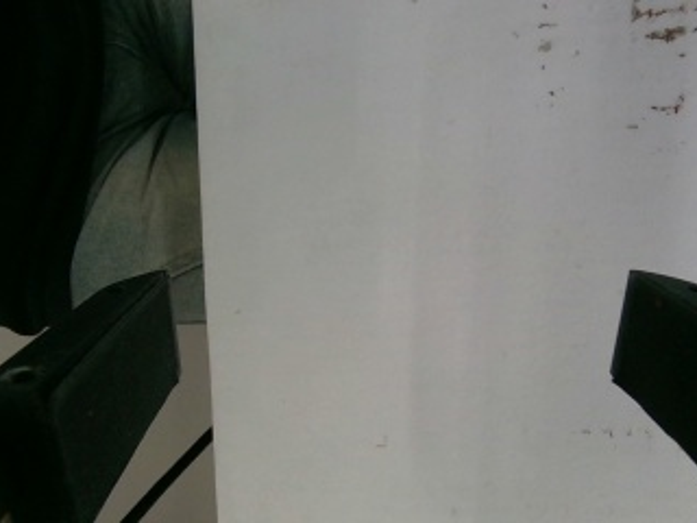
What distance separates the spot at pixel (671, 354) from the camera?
8cm.
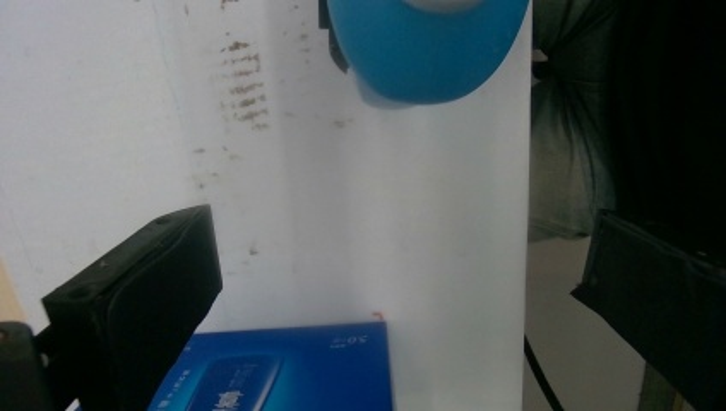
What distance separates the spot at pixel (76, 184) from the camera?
33cm.
